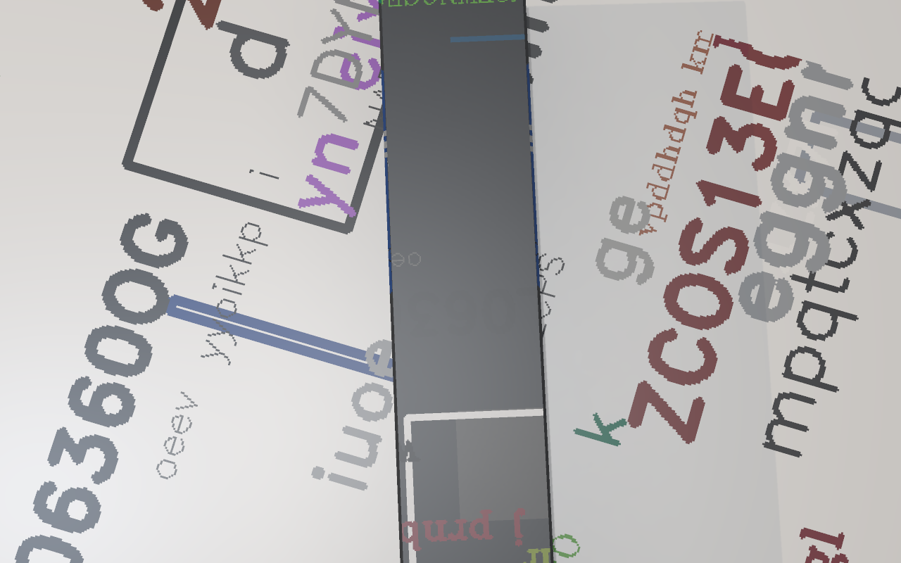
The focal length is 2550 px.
- What is the depth value of the surface at [286, 138]?
[A] 28.2 inches [B] 47.0 inches
- [A] 28.2 inches
- i need the depth for the surface at [520, 376]
[A] 17.3 inches [B] 26.0 inches [C] 39.0 inches [D] 58.6 inches
- [B] 26.0 inches
- Distance, the surface at [780, 68] to the surface at [275, 215]?
[A] 2.2 inches [B] 5.8 inches [C] 1.4 inches [D] 3.6 inches
- [B] 5.8 inches
- Report the point-to-point distance between the surface at [422, 477] and the surface at [778, 45].
[A] 6.6 inches [B] 4.1 inches [C] 16.8 inches [D] 10.5 inches
- [A] 6.6 inches
- What distance separates the surface at [520, 376] from the surface at [286, 138]?
[A] 4.2 inches [B] 5.9 inches
- [A] 4.2 inches
- How far away from the viewer does the surface at [422, 477] sit?
[A] 16.6 inches [B] 25.8 inches [C] 10.7 inches
- [B] 25.8 inches
- Looking at this photo, what's the depth of the surface at [778, 45]?
[A] 58.1 inches [B] 28.4 inches
- [B] 28.4 inches
- what depth is the surface at [469, 203] at
[A] 14.7 inches [B] 26.3 inches
- [B] 26.3 inches
